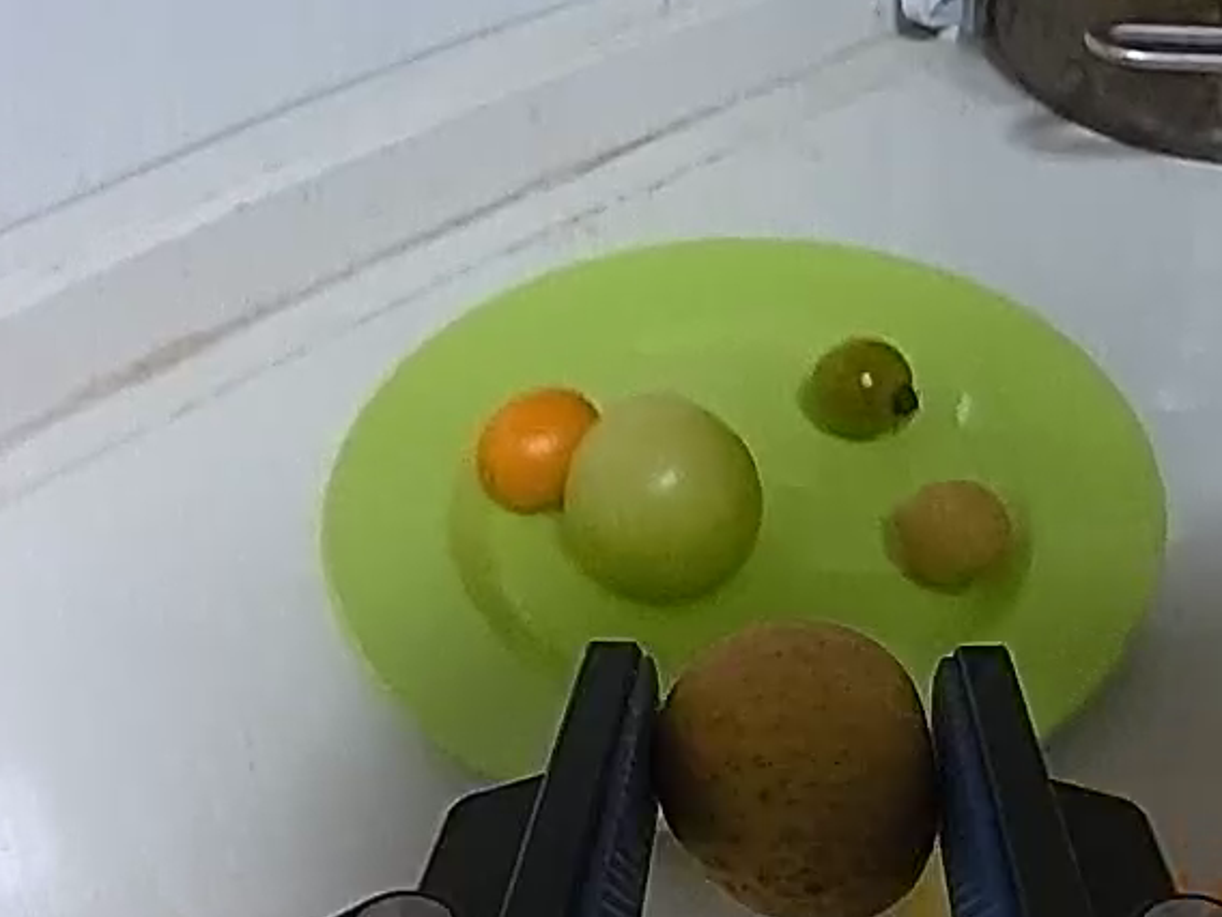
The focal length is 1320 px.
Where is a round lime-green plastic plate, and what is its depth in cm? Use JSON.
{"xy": [1046, 438], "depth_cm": 36.4}
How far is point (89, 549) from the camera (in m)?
0.342
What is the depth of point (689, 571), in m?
0.315
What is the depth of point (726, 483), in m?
0.317
